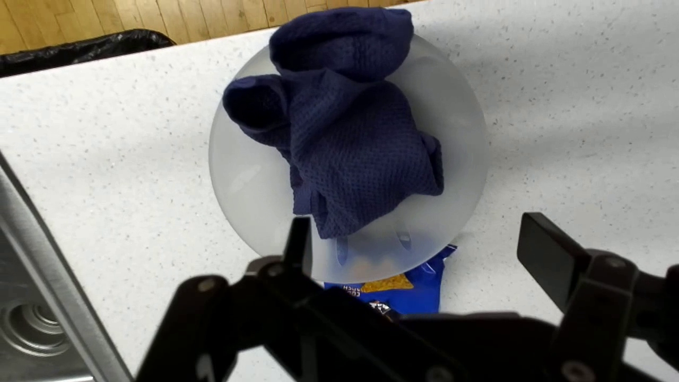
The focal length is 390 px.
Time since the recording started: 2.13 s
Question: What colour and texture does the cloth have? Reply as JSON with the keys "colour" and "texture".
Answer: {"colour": "dark blue", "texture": "waffle-like weave"}

Question: what is distance of the spot at pixel (225,228) to the camera
(in mm) Number only.
Answer: 400

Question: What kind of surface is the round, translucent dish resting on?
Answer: It is resting on a white speckled countertop beside a metal sink.

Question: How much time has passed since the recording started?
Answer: 2.13 s have passed since the recording started.

Question: The towel at (360,143): less than 720 mm from camera?
Answer: Yes

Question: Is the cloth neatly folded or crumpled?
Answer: Crumpled

Question: Tell me the distance between the camera and the bowl at (251,185). (in mm) Number only.
Answer: 318

